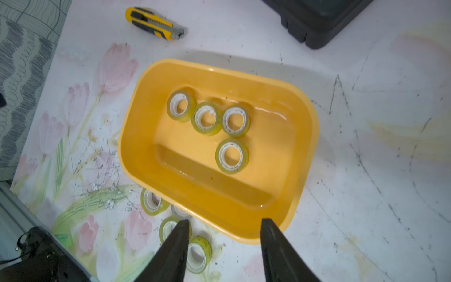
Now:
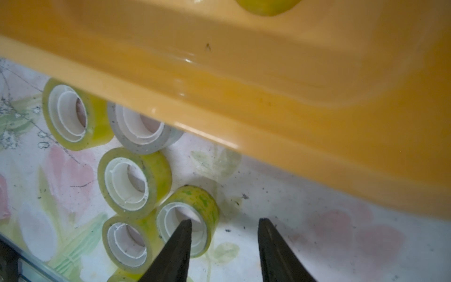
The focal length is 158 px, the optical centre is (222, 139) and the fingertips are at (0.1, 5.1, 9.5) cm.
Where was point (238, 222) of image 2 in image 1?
[221, 259]
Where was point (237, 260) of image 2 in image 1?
[220, 281]
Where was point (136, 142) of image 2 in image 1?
[180, 215]
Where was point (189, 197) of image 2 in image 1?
[199, 241]
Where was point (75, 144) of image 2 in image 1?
[152, 212]
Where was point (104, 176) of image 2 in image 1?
[162, 229]
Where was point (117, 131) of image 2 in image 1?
[173, 209]
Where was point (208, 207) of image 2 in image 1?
[207, 248]
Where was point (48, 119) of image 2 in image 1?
[141, 199]
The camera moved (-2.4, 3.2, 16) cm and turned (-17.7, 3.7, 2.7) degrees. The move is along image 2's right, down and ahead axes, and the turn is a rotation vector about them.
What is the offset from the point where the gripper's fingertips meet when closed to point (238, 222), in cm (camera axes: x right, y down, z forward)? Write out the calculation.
In image 1: (221, 259)
Lens distortion: small, but non-square pixels can throw off triangulation
Depth ≈ 11.1 cm
Right of the camera ≈ 1.1 cm
Down from the camera ≈ 5.5 cm
Offset = (right, down, depth) - fingertips = (1.1, 5.5, 11.1) - (0.1, 5.1, 9.5) = (1.0, 0.4, 1.6) cm
If I closed now, would that point be between the fingertips? maybe
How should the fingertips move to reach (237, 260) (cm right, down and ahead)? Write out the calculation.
In image 1: (220, 281)
Lens distortion: small, but non-square pixels can throw off triangulation
Depth ≈ 11.6 cm
Right of the camera ≈ 1.1 cm
Down from the camera ≈ 8.3 cm
Offset = (right, down, depth) - fingertips = (1.1, 8.3, 11.6) - (0.1, 5.1, 9.5) = (1.0, 3.2, 2.1) cm
If I closed now, would that point be between the fingertips? no
